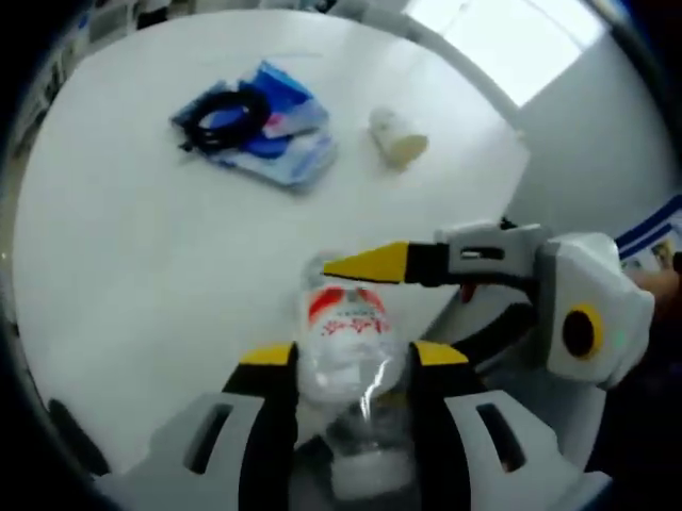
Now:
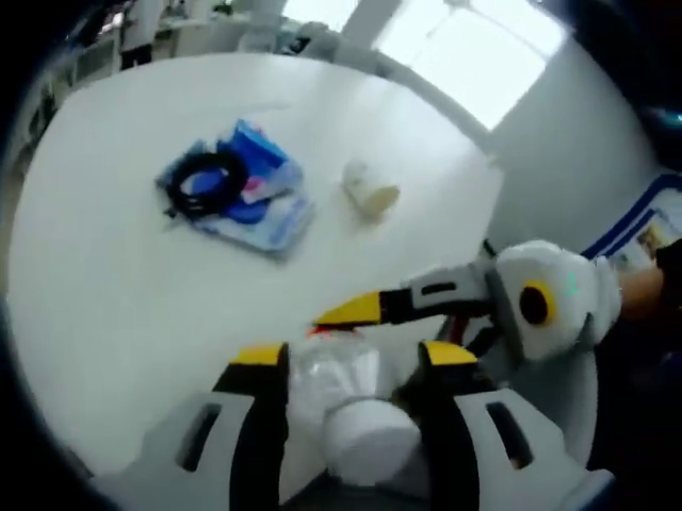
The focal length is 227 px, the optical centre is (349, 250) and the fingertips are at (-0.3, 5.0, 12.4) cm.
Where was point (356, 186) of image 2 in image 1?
[383, 131]
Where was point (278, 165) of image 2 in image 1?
[302, 101]
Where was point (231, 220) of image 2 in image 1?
[251, 155]
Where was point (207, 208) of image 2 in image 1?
[224, 142]
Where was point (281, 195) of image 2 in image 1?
[305, 133]
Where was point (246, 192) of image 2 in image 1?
[268, 127]
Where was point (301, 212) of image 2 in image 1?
[324, 149]
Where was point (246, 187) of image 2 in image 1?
[268, 123]
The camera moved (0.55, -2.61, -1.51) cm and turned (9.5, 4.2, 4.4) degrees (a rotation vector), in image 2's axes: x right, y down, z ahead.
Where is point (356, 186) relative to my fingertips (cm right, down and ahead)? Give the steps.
In image 1: (383, 131)
Lens distortion: too large to triangulate
Depth by eye ≈ 33.8 cm
Right of the camera ≈ 1.0 cm
Down from the camera ≈ -9.7 cm
From the fingertips = (right, down, depth) − fingertips = (1.0, -9.7, 33.8) − (-0.3, 5.0, 12.4) = (1.3, -14.7, 21.4) cm
Is that point where the fingertips would close? no
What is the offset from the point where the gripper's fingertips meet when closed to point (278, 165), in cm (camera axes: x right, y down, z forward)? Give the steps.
In image 1: (302, 101)
Lens distortion: too large to triangulate
Depth by eye ≈ 26.0 cm
Right of the camera ≈ -8.9 cm
Down from the camera ≈ -10.6 cm
From the fingertips = (right, down, depth) − fingertips = (-8.9, -10.6, 26.0) − (-0.3, 5.0, 12.4) = (-8.6, -15.6, 13.6) cm
Is that point where the fingertips would close? no
